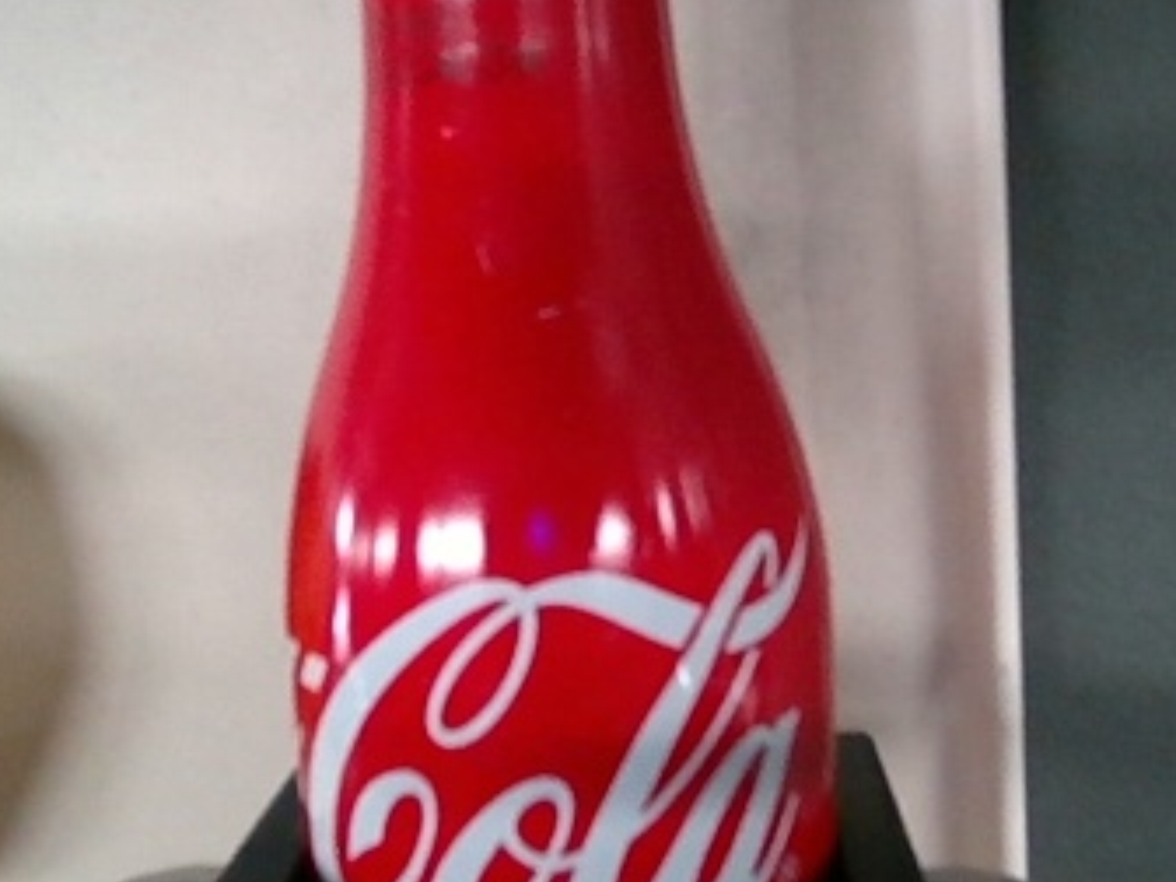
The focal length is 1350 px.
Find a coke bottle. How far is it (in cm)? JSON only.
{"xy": [558, 558], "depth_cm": 10.4}
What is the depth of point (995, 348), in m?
0.164
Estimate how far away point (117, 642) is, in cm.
18.8
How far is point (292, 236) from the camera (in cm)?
17.7
